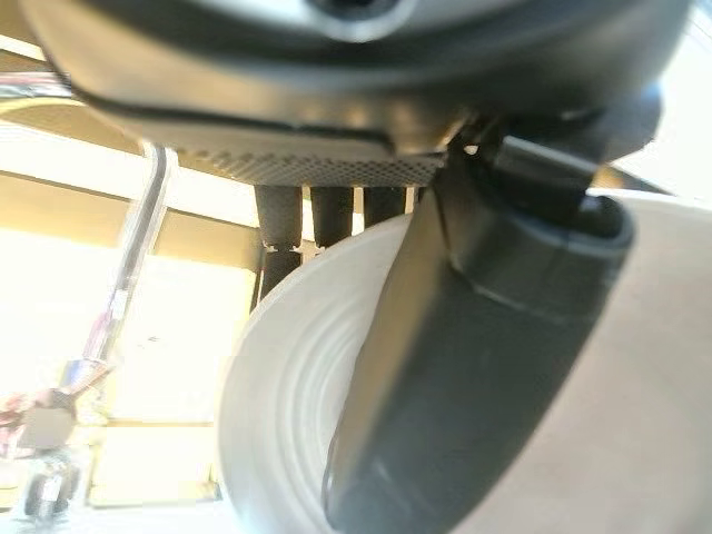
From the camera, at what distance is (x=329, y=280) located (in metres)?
0.107

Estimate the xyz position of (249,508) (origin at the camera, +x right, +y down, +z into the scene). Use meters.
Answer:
(-0.045, 0.084, 0.125)

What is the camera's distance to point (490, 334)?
5.8cm

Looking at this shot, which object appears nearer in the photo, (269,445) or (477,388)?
(477,388)

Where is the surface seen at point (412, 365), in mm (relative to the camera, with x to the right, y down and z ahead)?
(7, 16, 63)

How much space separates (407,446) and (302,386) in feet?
0.211

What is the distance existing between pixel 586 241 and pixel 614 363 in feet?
0.381

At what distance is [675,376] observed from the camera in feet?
0.439

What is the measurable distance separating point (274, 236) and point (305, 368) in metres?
0.048

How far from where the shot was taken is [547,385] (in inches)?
2.51

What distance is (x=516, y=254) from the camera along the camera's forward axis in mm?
52

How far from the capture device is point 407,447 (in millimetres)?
69

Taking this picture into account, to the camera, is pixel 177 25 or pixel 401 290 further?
pixel 401 290

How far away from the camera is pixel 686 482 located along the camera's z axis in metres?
0.150

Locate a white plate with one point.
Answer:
[279, 423]

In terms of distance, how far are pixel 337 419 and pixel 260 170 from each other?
0.089 m

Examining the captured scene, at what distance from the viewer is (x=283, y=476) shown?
0.130 metres

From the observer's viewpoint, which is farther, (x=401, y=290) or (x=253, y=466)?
(x=253, y=466)
